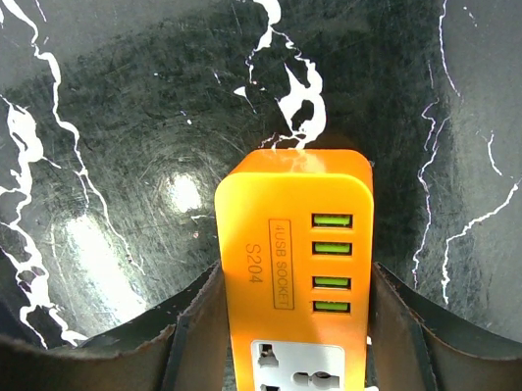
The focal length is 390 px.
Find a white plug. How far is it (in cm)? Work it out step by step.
Pixel: (298, 375)
Edges: (254, 374), (344, 381)
Apparent size = sqrt((344 - 254)**2 + (381 - 374)**2) = 90 px
True size ~ 3.3 cm
Distance from the camera = focal length * true size / apparent size = 390 * 3.3 / 90 = 14.3 cm
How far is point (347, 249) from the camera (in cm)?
11.9
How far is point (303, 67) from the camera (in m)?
0.130
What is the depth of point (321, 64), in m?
0.130
